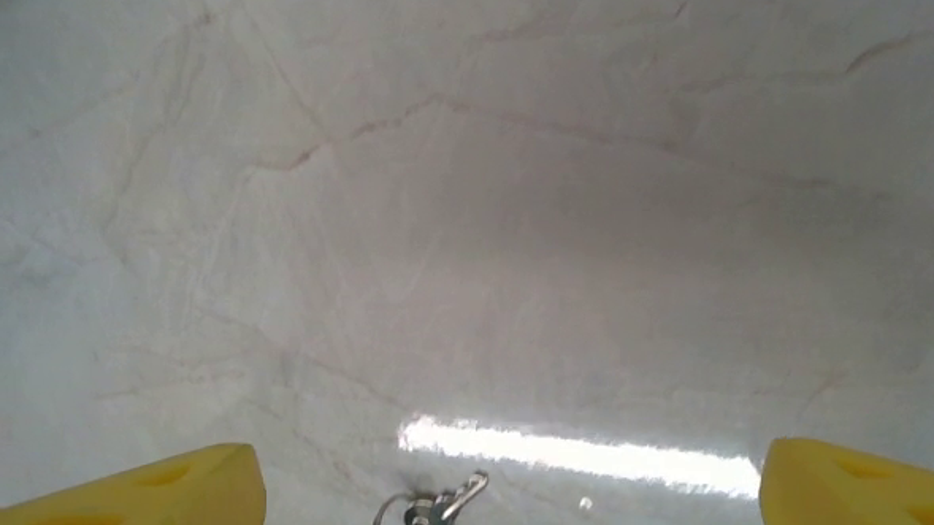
> How far is the key at (428,513) beyond where the jaws currently end, along the gripper axis? [meters]
about 0.053 m
> Camera view: the key at (428,513) left or right of the gripper?
left
